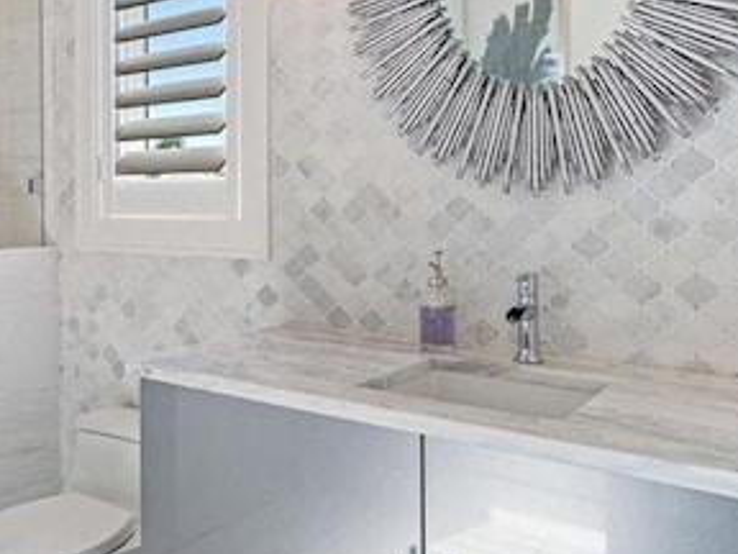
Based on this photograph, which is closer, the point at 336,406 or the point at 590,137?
the point at 336,406

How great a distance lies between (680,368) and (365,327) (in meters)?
0.66

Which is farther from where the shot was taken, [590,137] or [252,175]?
[252,175]

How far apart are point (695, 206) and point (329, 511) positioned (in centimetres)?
85

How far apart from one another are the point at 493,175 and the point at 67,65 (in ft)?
4.92

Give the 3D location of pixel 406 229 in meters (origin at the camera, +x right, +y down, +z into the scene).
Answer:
(0.08, -0.11, 1.91)

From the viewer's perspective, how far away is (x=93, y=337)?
253 centimetres

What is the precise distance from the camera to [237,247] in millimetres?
2170

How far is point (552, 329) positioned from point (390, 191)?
456 mm

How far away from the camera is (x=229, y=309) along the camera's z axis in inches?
87.4

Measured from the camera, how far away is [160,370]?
1.60m

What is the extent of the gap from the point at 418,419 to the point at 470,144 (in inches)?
27.5

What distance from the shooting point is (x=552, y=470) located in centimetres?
123

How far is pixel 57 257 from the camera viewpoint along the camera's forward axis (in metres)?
2.58

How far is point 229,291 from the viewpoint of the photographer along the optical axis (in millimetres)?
2214

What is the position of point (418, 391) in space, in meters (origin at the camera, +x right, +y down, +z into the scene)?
(0.09, 0.22, 1.69)

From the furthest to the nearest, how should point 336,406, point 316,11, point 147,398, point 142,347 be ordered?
point 142,347 > point 316,11 > point 147,398 > point 336,406

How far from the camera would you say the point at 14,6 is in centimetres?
252

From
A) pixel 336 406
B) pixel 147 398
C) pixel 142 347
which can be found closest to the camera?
pixel 336 406

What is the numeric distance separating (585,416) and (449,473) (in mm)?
223

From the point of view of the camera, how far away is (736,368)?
162cm

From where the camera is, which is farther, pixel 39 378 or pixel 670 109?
pixel 39 378

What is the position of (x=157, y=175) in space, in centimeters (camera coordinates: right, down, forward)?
(-62, -29, 232)
